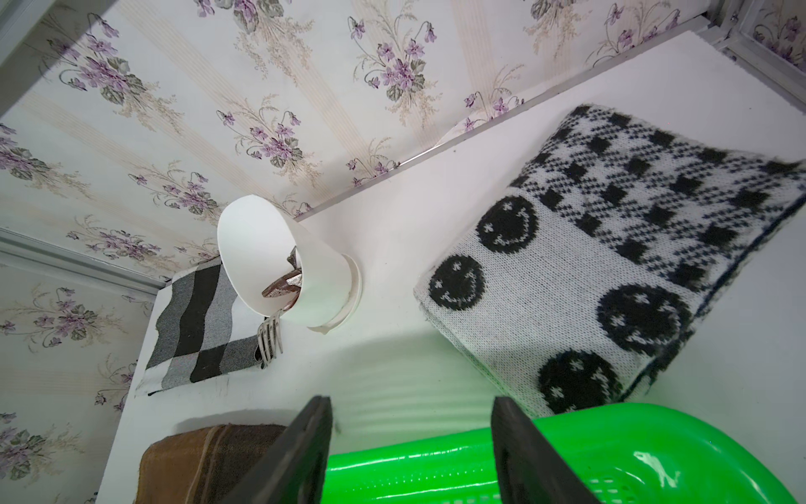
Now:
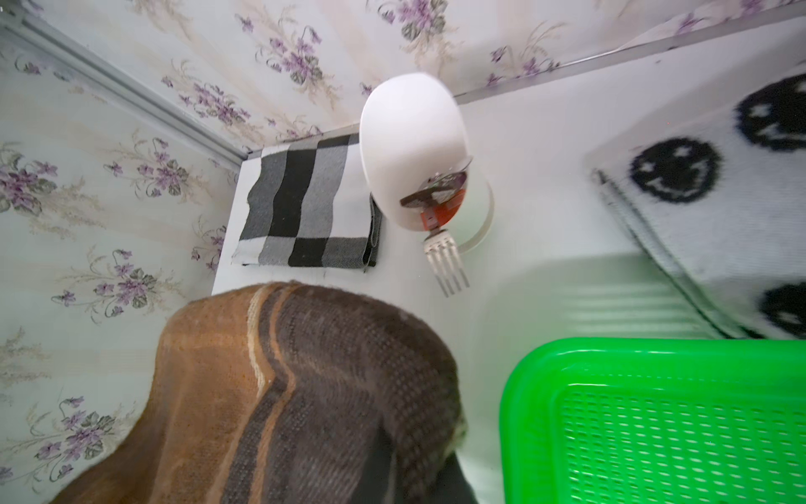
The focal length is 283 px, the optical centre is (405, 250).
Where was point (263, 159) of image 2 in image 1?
[174, 284]
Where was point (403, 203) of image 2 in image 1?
[265, 294]
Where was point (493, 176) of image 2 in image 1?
[360, 255]
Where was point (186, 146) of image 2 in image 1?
[95, 289]
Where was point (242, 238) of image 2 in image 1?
[148, 367]
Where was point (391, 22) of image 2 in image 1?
[260, 158]
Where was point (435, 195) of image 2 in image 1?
[290, 281]
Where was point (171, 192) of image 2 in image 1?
[74, 337]
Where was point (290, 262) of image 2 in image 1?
[192, 378]
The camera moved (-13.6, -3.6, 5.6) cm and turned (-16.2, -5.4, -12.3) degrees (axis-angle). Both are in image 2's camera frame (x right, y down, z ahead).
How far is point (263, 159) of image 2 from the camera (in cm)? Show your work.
In image 1: (174, 284)
Lens distortion: small
Corrected for the turn = (174, 284) rotated by (16.2, 5.4, 12.3) degrees = (216, 159)
Shift in x = 216 − 263 = -47 px
Pixels from centre = 216 − 405 = -189 px
Depth = (focal length × move right − pixels from centre × move ahead) / shift = (283 × (-13.6) − (-189) × 5.6) / (-47) = (-3848.8 − (-1058.4)) / (-47) = -2790.4 / (-47) = 59.4 cm
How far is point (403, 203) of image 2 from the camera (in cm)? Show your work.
In image 1: (265, 294)
Lens distortion: small
Corrected for the turn = (265, 294) rotated by (16.2, 5.4, 12.3) degrees = (298, 187)
Shift in x = 298 − 403 = -105 px
Pixels from centre = 298 − 405 = -107 px
Depth = (focal length × move right − pixels from centre × move ahead) / shift = (283 × (-13.6) − (-107) × 5.6) / (-105) = (-3848.8 − (-599.2)) / (-105) = -3249.6 / (-105) = 30.9 cm
